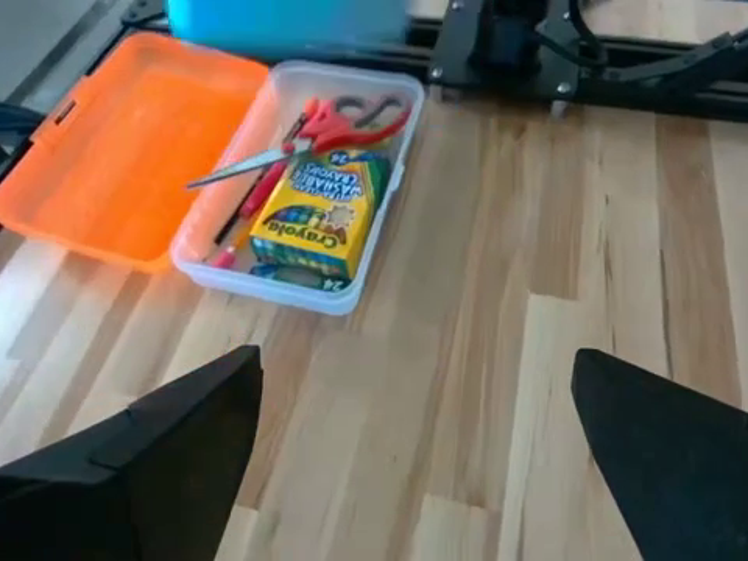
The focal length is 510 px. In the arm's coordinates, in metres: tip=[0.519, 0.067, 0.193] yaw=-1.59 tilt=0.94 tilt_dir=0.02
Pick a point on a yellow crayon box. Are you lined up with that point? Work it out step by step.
Yellow crayon box: pixel (315, 217)
Going straight down, the gripper lands at: (424, 525)
Offset right in the picture ≈ -0.070 m
Offset up in the picture ≈ 0.194 m
Picture right, in the arm's axes = (cos(yaw), sin(yaw)) = (cos(-1.59), sin(-1.59)) = (-0.019, -1.000)
Picture up, in the arm's axes = (-sin(yaw), cos(yaw)) = (1.000, -0.019)
Move = offset right · picture right + offset up · picture up = -0.070 · (-0.019, -1.000) + 0.194 · (1.000, -0.019) = (0.195, 0.066) m
New position = tip + move = (0.519, 0.067) + (0.195, 0.066) = (0.714, 0.133) m
Length of the move = √(0.195² + 0.066²) = 0.206 m
Lined up (within 0.02 m)? 0.206 ≥ 0.02, so no
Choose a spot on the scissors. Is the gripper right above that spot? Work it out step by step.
Scissors: pixel (354, 122)
Going straight down, the gripper lands at: (424, 525)
Offset right in the picture ≈ -0.047 m
Offset up in the picture ≈ 0.300 m
Picture right, in the arm's axes = (cos(yaw), sin(yaw)) = (cos(-1.59), sin(-1.59)) = (-0.019, -1.000)
Picture up, in the arm's axes = (-sin(yaw), cos(yaw)) = (1.000, -0.019)
Move = offset right · picture right + offset up · picture up = -0.047 · (-0.019, -1.000) + 0.300 · (1.000, -0.019) = (0.301, 0.041) m
New position = tip + move = (0.519, 0.067) + (0.301, 0.041) = (0.820, 0.108) m
Length of the move = √(0.301² + 0.041²) = 0.304 m
Lined up (within 0.02 m)? 0.304 ≥ 0.02, so no
